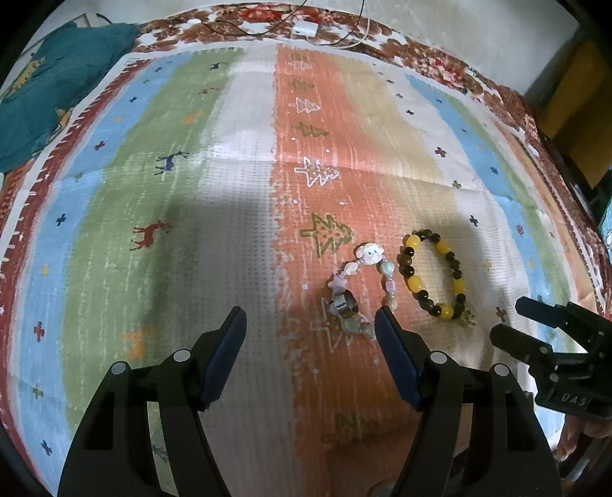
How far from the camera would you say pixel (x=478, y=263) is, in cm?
about 20.9cm
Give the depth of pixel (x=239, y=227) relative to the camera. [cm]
about 17.1cm
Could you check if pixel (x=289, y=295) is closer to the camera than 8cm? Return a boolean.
false
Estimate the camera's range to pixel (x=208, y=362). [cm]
about 7.0cm
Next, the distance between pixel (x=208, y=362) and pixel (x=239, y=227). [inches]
about 4.6in
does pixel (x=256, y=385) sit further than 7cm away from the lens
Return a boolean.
true
